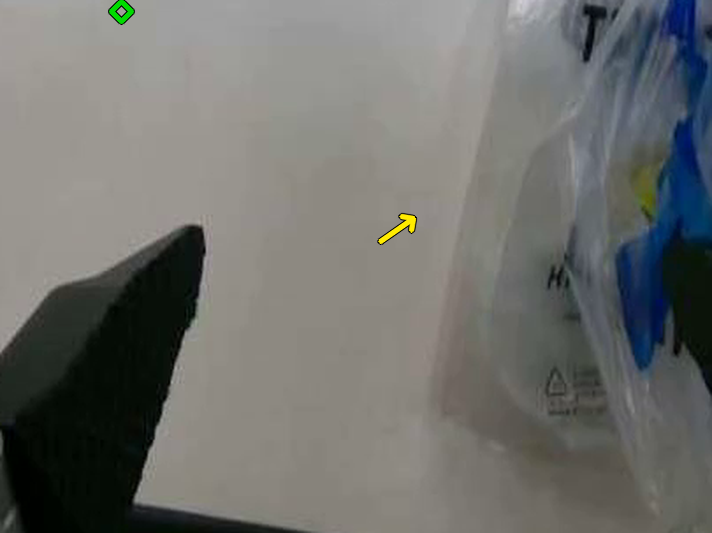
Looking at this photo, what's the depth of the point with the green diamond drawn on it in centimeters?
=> Maybe 47.0 cm.
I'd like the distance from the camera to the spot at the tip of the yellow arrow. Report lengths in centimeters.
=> About 51.7 cm from the camera.
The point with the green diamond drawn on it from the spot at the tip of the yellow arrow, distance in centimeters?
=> Roughly 27.8 cm.
